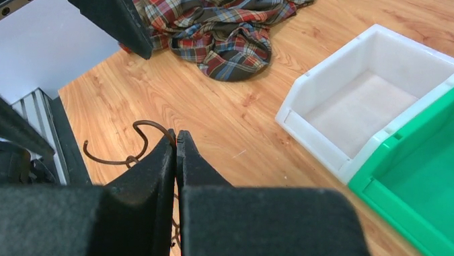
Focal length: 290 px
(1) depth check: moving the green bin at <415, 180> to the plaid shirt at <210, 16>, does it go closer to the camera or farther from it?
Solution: farther
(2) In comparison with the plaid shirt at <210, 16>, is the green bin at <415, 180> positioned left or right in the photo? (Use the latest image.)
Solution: right
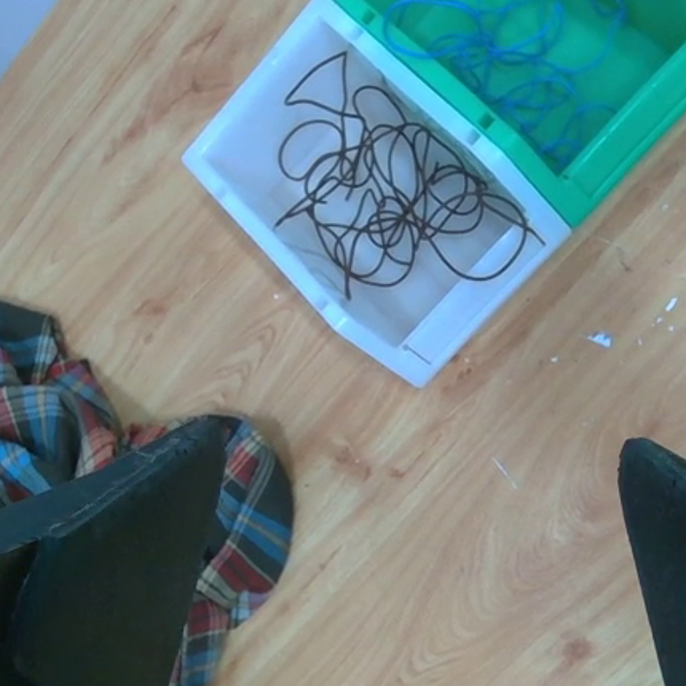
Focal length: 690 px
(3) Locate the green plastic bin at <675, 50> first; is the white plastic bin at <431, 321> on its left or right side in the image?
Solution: left
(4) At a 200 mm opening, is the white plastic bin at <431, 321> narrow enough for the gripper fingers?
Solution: yep
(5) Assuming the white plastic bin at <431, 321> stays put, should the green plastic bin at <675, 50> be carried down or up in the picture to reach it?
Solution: down
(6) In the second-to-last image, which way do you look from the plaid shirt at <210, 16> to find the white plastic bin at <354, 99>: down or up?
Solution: down
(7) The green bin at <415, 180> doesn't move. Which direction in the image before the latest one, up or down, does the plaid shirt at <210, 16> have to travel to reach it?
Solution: down
